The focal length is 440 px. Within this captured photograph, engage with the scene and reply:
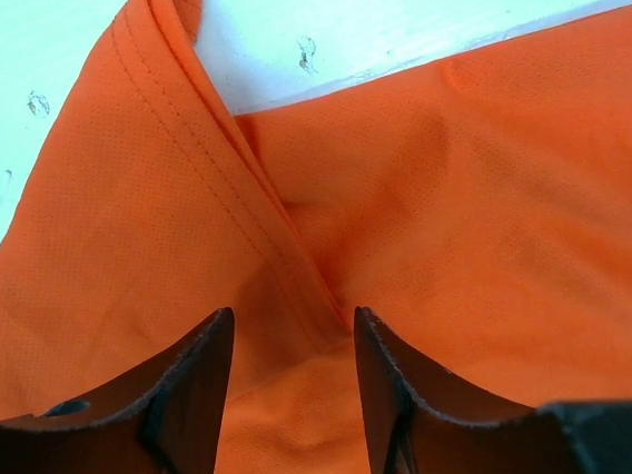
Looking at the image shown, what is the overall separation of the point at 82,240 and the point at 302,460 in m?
0.12

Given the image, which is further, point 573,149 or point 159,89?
point 573,149

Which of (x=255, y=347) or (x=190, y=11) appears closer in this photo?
(x=190, y=11)

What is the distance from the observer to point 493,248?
160 mm

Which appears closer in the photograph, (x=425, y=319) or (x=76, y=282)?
(x=76, y=282)

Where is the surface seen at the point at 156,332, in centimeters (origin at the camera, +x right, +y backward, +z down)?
(-5.7, -15.3, 3.4)

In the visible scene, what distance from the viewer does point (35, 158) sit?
0.485ft

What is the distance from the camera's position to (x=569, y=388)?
0.573ft

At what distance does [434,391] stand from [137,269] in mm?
107

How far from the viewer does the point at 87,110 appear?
0.13 metres

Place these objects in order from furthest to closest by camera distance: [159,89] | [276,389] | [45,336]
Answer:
[276,389], [45,336], [159,89]

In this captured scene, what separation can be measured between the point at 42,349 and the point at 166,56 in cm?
10.9

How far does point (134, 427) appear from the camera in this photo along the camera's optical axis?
0.207ft

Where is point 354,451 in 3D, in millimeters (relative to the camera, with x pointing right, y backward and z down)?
(15, -173, 86)

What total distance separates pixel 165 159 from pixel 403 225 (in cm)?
8.4

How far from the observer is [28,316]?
0.481 feet

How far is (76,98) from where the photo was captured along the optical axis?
130 mm

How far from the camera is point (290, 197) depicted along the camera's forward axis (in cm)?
15.2

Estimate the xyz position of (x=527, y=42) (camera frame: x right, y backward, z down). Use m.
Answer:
(0.070, -0.142, -0.064)

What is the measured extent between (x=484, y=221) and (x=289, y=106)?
0.265 ft

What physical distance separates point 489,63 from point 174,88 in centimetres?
10.1

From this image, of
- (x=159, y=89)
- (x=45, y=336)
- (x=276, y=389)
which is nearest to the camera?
(x=159, y=89)

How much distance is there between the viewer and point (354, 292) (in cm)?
16.3
